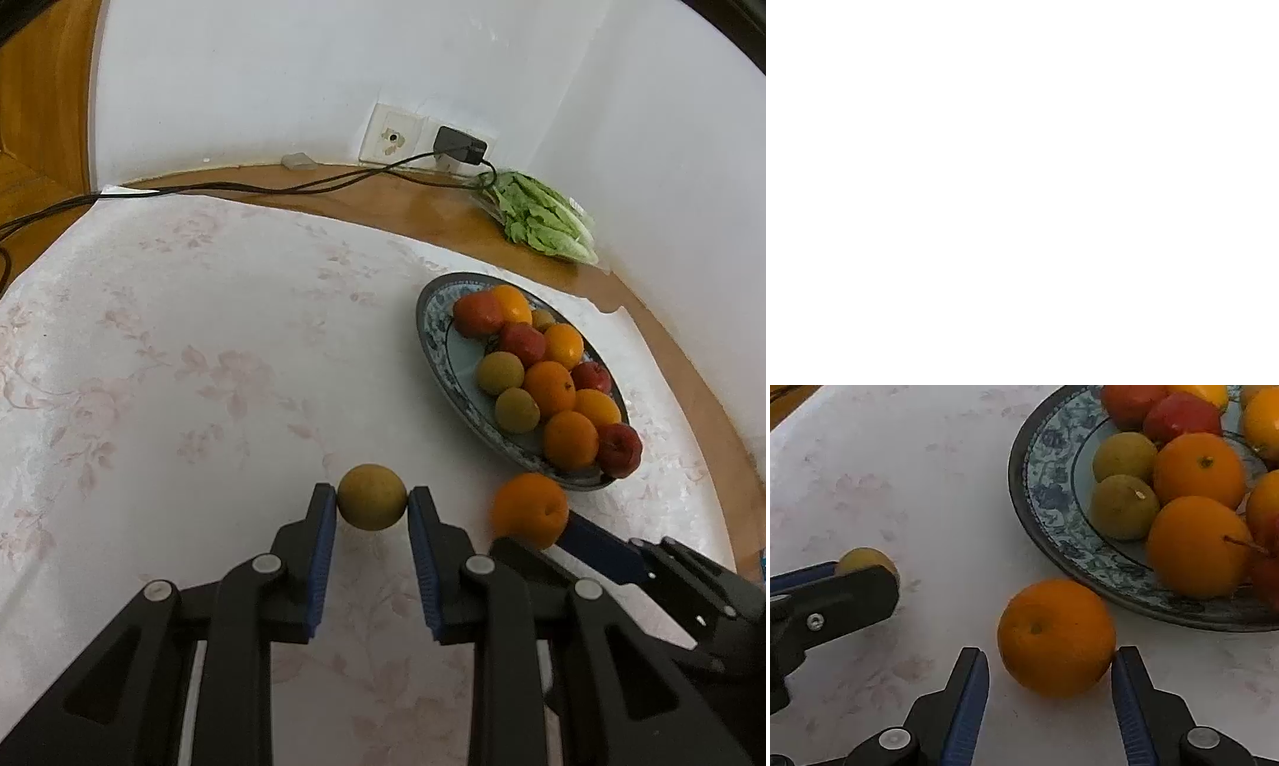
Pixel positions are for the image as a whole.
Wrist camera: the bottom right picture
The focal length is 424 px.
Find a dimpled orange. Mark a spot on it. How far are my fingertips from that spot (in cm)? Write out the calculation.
Where the fingertips would meet: pixel (1055, 666), depth ≈ 12.9 cm
Dimpled orange: pixel (1056, 636), depth ≈ 11.2 cm
Forward = object depth - fingertip depth = 11.2 - 12.9 = -1.7 cm
Right of the fingertips ≈ 0.0 cm
Down from the fingertips ≈ -1.4 cm
Straight-line distance = √(forward² + right² + down²) = √((-1.7)² + 0.0² + (-1.4)²) = 2.2 cm
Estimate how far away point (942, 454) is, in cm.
22.5
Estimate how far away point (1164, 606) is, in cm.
13.0
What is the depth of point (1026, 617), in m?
0.12
